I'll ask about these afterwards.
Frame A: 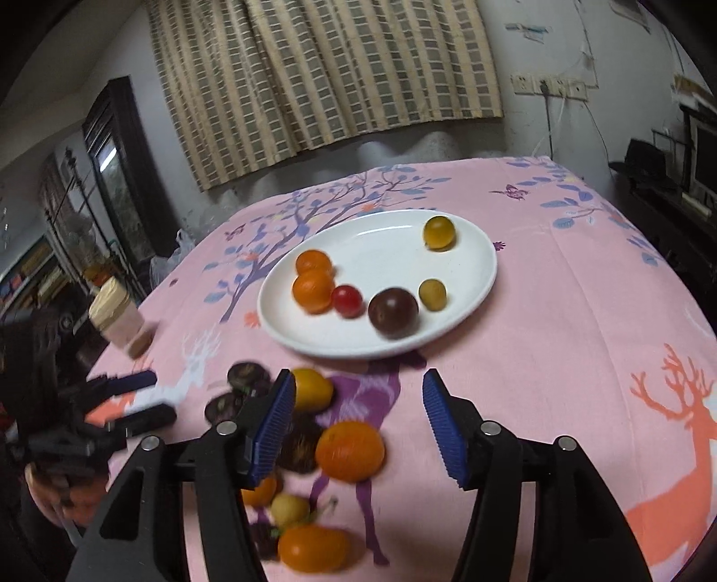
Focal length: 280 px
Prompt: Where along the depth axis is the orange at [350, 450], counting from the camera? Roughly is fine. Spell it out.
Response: Fourteen centimetres.

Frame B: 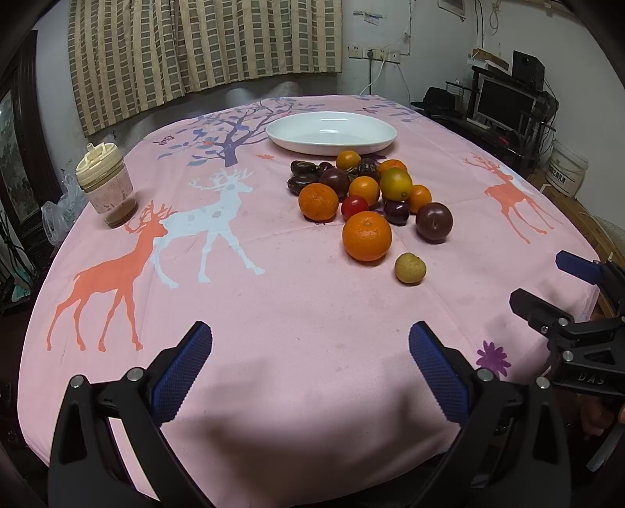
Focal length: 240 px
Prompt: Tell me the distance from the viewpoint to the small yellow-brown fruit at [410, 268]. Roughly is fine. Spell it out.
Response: Nineteen centimetres.

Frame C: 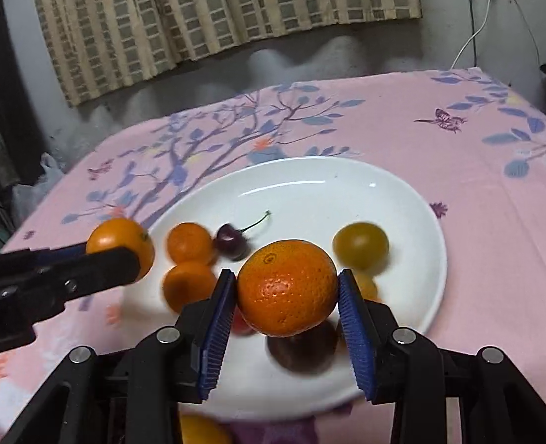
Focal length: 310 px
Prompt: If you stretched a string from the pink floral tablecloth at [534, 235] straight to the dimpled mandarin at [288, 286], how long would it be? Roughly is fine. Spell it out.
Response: Twenty-one centimetres.

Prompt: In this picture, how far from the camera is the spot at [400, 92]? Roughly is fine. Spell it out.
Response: Forty-five centimetres.

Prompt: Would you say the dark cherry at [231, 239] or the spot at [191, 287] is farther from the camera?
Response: The dark cherry at [231, 239].

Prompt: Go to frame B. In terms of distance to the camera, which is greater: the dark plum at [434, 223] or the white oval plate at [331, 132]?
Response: The white oval plate.

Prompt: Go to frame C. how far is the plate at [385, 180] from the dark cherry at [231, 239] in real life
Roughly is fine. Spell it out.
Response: Fourteen centimetres.

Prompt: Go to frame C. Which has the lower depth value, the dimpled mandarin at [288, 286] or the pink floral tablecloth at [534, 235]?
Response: The dimpled mandarin.

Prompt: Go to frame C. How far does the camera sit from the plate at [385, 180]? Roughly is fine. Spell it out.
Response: Twenty-six centimetres.

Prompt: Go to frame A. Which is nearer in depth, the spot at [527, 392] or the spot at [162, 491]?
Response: The spot at [162, 491].

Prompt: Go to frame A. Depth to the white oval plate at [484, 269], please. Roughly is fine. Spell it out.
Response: Twenty-four centimetres.

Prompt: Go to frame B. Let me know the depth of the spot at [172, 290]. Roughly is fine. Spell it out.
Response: Twenty centimetres.

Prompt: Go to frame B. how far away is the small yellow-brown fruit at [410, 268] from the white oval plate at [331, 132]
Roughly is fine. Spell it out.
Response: Thirty-nine centimetres.

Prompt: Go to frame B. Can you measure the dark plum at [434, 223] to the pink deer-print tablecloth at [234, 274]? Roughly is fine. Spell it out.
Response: Twenty centimetres.

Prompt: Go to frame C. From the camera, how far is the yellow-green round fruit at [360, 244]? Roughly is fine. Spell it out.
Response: Twenty centimetres.

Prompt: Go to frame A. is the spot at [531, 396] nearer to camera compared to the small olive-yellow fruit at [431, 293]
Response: Yes.

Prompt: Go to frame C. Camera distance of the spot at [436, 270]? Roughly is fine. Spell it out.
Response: Seventeen centimetres.

